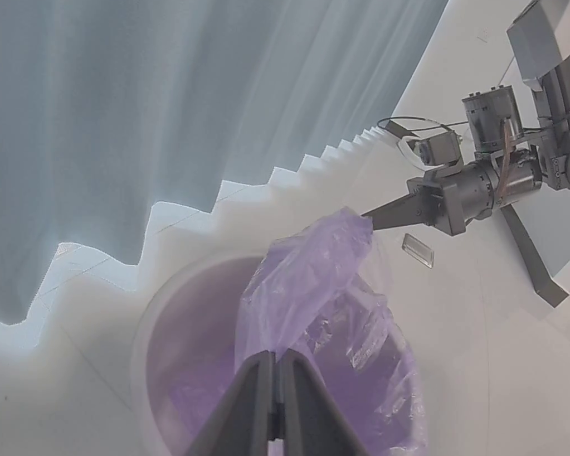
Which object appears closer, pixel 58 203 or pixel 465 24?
pixel 58 203

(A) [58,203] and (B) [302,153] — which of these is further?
(B) [302,153]

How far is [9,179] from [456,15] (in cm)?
235.8

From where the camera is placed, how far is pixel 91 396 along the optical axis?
300 mm

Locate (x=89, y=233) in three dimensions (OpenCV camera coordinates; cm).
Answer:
(-30.4, 1.3, 39.6)

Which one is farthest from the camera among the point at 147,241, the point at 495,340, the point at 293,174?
the point at 293,174

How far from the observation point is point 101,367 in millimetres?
333

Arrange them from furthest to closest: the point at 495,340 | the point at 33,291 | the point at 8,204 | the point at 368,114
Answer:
the point at 368,114 → the point at 495,340 → the point at 33,291 → the point at 8,204

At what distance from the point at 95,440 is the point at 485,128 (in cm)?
56.6

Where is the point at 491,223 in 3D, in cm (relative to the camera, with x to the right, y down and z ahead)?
(116.2, -0.8, 143.7)

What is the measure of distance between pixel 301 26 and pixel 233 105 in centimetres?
21.8

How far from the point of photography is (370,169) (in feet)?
4.236

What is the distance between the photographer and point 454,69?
5.488ft

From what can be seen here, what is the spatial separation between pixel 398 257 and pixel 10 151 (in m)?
0.868

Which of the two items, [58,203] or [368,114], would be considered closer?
[58,203]

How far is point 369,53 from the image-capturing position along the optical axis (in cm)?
85.8

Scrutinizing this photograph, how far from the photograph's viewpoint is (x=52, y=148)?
0.283 metres

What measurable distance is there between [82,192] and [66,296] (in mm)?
171

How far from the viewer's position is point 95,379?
317 millimetres

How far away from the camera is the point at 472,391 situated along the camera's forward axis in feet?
1.773

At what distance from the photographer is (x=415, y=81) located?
182.1 cm

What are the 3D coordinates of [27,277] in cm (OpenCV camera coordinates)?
(-32.2, 6.9, 28.3)

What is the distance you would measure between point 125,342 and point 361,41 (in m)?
0.899
